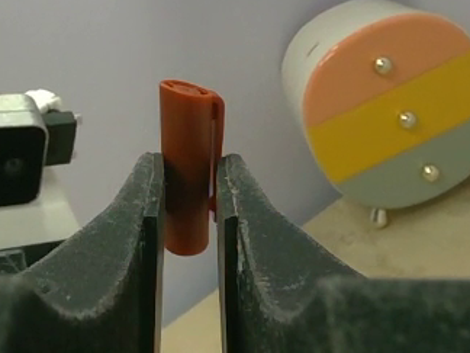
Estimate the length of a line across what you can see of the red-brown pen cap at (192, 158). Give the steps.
Actual size ≈ 4.2 cm
Opposite edges: (192, 83), (192, 254)
Apparent size = 254 - 83 = 171 px
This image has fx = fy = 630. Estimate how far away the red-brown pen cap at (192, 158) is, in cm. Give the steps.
Distance = focal length * actual size / apparent size = 630 * 4.2 / 171 = 15.5 cm
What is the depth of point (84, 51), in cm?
77.5
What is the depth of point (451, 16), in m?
0.829
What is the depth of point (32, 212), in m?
0.257
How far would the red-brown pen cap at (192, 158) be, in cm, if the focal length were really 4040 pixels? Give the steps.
Distance = focal length * actual size / apparent size = 4040 * 4.2 / 171 = 99.2 cm
